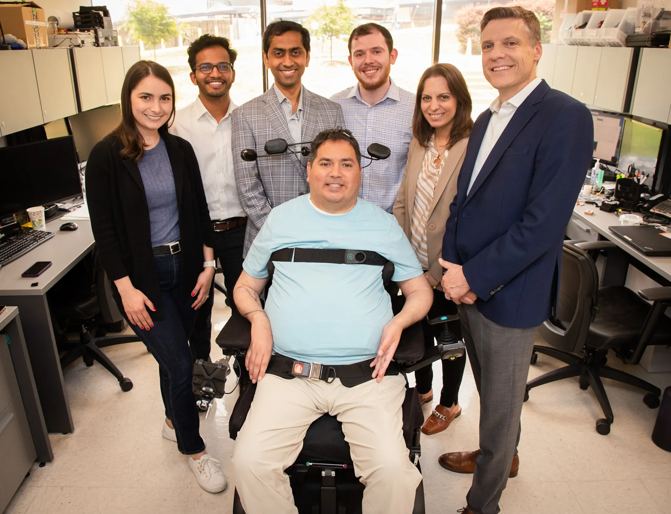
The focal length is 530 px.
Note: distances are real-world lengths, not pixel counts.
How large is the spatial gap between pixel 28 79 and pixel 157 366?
68.7 inches

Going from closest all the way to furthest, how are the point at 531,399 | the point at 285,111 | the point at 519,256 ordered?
the point at 519,256, the point at 285,111, the point at 531,399

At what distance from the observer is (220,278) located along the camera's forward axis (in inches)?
169

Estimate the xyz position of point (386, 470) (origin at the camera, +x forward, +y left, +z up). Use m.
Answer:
(1.51, -0.14, -0.61)

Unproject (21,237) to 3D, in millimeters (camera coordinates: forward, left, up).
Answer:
(2826, 1665, 105)

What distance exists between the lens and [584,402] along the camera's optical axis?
2.72 metres

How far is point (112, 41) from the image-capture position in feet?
14.4

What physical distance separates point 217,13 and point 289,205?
13.9 ft

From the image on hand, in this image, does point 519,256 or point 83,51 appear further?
point 83,51

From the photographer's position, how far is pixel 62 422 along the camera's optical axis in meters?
2.48

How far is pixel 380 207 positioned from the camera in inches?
89.3

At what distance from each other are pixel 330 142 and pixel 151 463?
1.59 metres

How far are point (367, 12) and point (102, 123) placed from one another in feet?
9.32

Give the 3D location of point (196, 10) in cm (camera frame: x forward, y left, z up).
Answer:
(537, 141, 248)

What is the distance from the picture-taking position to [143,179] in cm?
194

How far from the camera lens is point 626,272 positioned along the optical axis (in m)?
3.21

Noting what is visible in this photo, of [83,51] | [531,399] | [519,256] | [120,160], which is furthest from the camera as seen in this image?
[83,51]

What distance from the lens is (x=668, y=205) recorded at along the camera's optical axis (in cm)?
319

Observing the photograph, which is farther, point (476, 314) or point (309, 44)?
point (309, 44)

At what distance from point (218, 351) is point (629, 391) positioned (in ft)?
7.62

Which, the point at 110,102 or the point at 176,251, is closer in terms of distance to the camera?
the point at 176,251

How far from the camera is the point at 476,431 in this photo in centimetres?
250

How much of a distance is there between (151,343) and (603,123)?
357 centimetres
